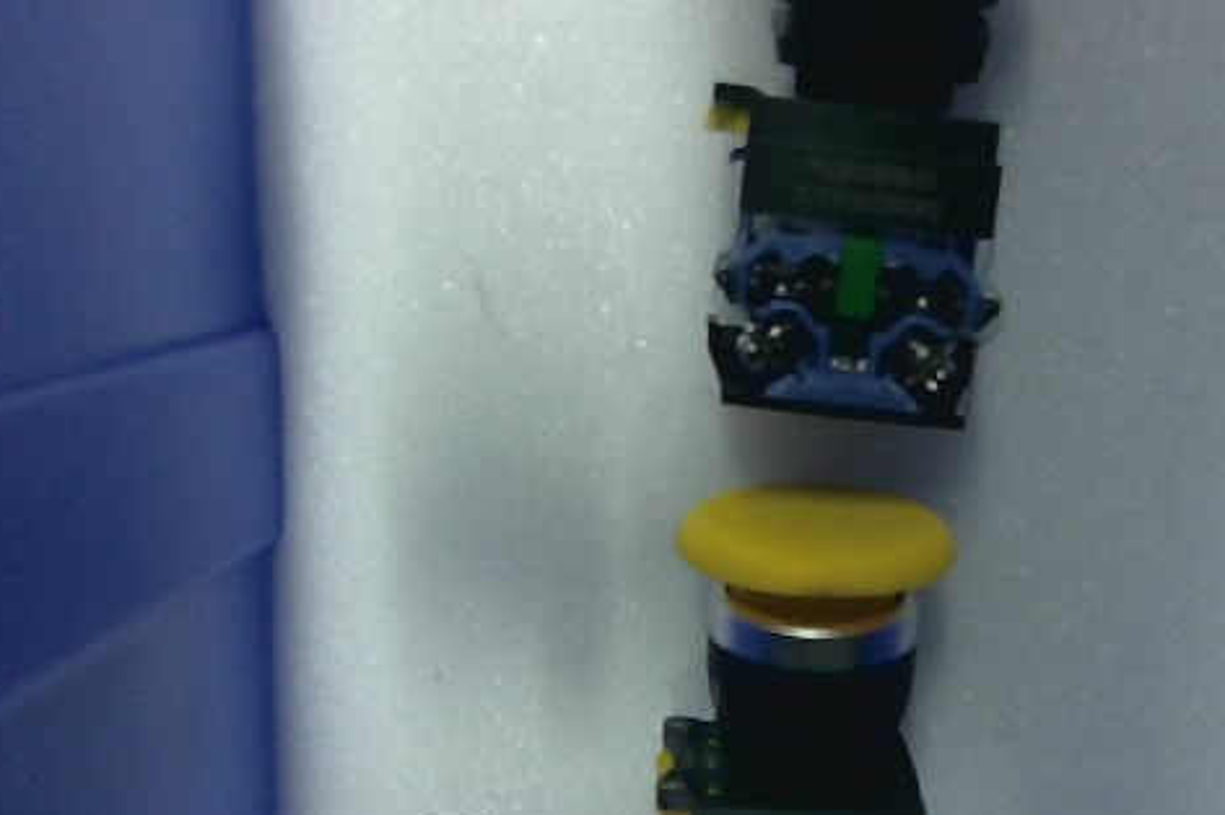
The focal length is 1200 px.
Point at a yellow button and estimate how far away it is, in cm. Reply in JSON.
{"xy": [774, 538], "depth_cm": 16.5}
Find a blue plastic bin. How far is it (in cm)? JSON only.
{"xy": [110, 395], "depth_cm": 15.2}
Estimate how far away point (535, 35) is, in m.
0.181
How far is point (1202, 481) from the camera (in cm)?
19.4
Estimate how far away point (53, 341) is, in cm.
14.3
